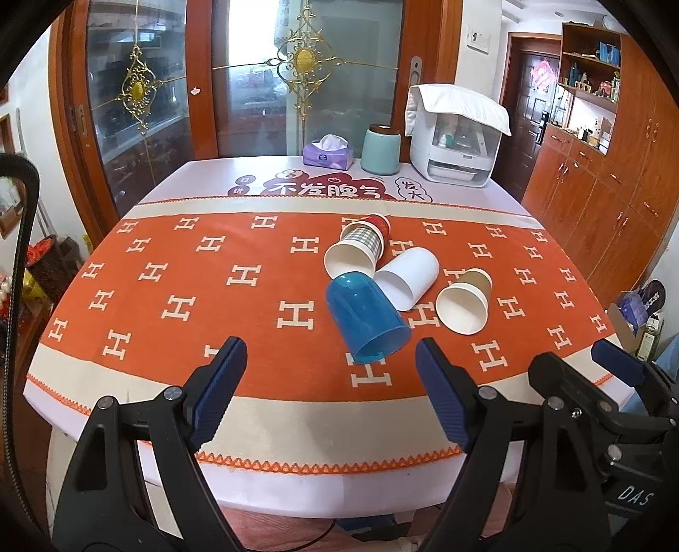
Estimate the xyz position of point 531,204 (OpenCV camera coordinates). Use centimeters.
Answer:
(176.8, -55.1, 177.3)

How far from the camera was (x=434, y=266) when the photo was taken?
13.97 inches

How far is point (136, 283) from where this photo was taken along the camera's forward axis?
1.136ft

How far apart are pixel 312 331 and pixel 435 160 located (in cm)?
59.1

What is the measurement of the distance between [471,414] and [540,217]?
241.5 cm

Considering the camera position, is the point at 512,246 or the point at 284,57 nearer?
the point at 512,246

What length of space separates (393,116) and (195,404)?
0.893 meters

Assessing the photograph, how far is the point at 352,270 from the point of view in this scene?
0.369 m

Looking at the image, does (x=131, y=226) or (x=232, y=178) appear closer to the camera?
(x=131, y=226)

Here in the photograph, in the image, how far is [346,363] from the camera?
0.934ft

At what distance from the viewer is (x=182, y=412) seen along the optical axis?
0.218 feet

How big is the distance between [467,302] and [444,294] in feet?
0.111

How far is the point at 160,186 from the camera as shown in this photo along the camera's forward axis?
0.624m

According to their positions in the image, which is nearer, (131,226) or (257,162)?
(131,226)

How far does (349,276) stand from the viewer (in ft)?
1.022

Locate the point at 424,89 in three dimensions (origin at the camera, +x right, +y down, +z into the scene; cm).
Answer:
(23.8, -46.1, 53.5)

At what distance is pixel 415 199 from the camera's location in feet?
1.978

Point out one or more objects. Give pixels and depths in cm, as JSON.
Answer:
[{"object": "orange cloth", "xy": [170, 276], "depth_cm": 36.5}, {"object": "red cup", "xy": [380, 223], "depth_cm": 40.2}, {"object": "white cup", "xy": [408, 276], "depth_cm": 32.0}, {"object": "mint green canister", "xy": [381, 150], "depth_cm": 65.4}, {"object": "checked cup", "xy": [357, 253], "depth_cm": 34.6}, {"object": "purple tissue box", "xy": [328, 153], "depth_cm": 69.0}]
